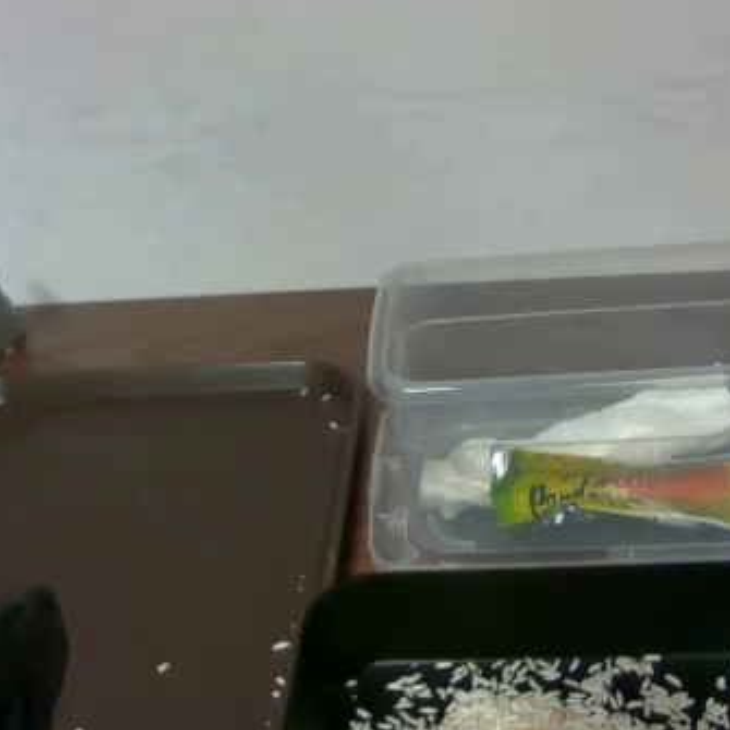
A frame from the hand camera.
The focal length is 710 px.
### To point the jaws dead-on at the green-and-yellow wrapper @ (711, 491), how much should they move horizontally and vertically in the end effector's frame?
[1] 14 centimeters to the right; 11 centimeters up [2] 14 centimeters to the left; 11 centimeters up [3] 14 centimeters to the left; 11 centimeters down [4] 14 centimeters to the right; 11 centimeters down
4

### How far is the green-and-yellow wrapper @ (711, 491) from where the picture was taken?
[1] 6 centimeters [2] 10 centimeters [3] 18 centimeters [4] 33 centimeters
4

